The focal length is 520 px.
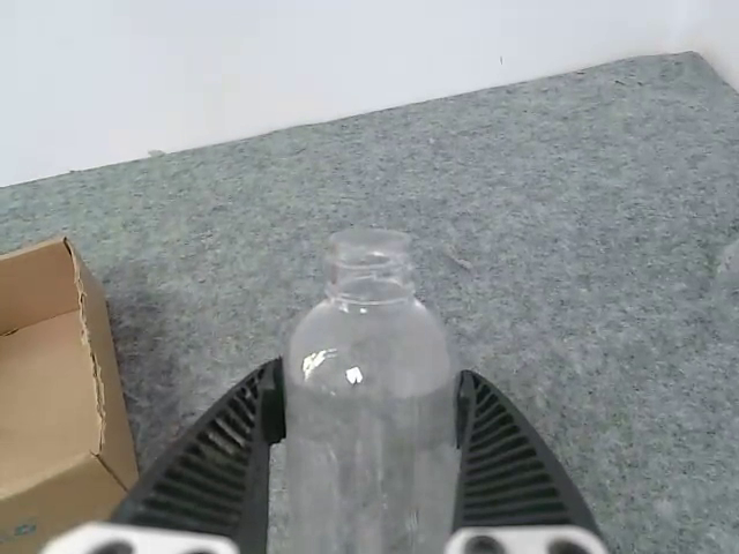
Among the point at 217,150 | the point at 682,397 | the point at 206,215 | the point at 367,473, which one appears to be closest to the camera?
the point at 367,473

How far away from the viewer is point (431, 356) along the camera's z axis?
0.135 m

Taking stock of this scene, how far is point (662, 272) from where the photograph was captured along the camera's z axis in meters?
0.338

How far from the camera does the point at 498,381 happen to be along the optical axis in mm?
286

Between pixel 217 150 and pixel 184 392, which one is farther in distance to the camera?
pixel 217 150

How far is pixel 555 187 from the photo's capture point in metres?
0.408

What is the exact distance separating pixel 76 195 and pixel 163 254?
0.123 m

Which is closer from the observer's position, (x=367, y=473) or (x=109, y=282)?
(x=367, y=473)

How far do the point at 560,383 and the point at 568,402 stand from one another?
0.011 meters

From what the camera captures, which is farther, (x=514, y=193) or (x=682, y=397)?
(x=514, y=193)

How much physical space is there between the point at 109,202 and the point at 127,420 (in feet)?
0.715

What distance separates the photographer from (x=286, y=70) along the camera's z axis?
45.9cm

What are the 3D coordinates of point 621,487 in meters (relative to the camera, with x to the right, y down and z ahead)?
(0.112, 0.098, 0.243)

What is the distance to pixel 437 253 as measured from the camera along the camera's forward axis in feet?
1.186

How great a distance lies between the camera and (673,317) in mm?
312

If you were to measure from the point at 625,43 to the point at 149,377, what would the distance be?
21.79 inches

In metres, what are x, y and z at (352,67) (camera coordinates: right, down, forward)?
(-0.025, -0.192, 0.475)

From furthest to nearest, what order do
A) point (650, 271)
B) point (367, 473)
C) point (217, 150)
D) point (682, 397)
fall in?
1. point (217, 150)
2. point (650, 271)
3. point (682, 397)
4. point (367, 473)

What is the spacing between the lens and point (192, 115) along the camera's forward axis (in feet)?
1.510

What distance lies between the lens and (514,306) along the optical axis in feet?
1.064

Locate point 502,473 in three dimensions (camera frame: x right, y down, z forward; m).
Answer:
(0.022, 0.036, 0.095)

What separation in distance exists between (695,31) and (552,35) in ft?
0.542

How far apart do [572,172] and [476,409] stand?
0.352m
